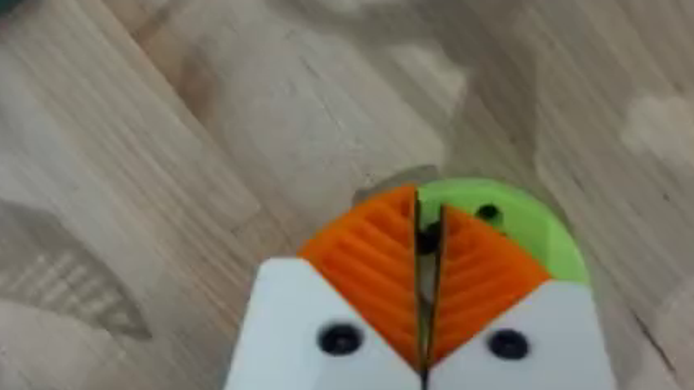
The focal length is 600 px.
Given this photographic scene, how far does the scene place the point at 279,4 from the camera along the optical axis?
226 mm

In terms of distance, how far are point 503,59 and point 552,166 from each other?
0.143 ft

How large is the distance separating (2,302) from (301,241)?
0.135 m

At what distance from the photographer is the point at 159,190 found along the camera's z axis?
0.818ft

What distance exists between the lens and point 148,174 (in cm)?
24.9

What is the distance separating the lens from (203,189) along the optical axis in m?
0.246

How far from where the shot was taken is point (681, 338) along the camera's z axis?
0.220 metres

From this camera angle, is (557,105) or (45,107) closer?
(557,105)

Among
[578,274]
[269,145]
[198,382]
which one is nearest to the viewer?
[578,274]

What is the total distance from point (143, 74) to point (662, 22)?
0.195 m

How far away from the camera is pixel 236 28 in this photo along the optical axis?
0.231m

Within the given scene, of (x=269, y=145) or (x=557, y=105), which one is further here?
(x=269, y=145)

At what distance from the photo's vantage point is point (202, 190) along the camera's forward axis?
246 millimetres

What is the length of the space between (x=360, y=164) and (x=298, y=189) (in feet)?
0.088

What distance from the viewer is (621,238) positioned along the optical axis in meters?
0.218

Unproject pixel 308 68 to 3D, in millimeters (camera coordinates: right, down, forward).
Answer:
(-14, -48, 229)

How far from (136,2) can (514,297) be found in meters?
0.180

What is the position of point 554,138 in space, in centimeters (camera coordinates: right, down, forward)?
(7.7, -2.1, 21.6)

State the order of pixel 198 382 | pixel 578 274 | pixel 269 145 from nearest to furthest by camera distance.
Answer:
pixel 578 274 < pixel 269 145 < pixel 198 382

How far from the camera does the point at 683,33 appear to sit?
201 mm

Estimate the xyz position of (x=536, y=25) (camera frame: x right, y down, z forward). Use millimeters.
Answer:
(68, -61, 210)

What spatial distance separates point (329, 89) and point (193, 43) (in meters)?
0.055
